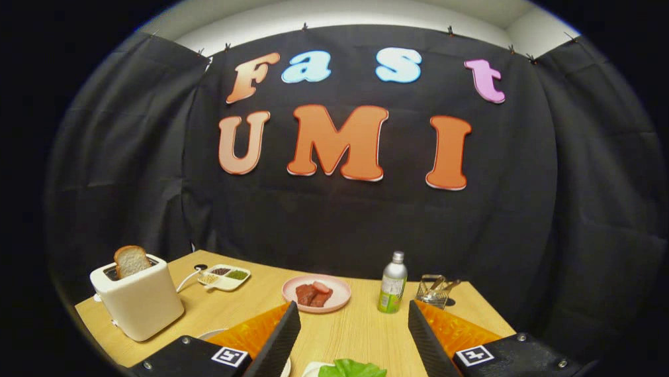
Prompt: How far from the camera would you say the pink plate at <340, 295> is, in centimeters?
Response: 54.9 cm.

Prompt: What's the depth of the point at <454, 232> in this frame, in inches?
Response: 28.1 in.

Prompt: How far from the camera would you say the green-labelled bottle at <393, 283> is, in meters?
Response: 0.464 m.

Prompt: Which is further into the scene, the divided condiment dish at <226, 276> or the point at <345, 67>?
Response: The point at <345, 67>.

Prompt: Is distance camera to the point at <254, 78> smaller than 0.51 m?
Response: No.

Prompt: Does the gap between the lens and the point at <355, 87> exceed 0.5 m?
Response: Yes.

